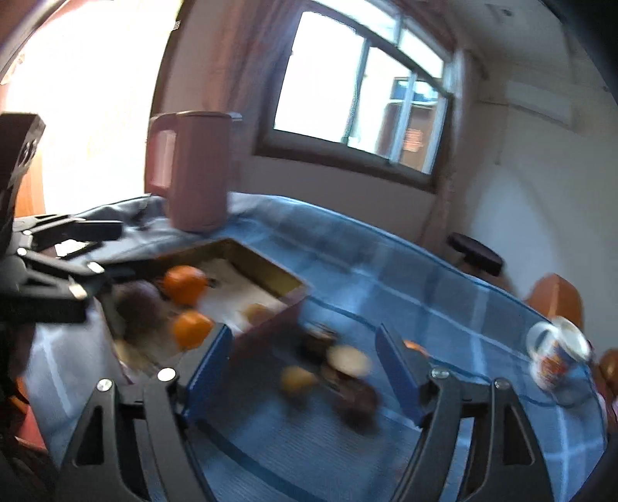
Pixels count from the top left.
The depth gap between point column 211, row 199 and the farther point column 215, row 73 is 322 mm.
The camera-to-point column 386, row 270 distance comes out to 381 mm.
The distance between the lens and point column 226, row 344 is 100 mm.
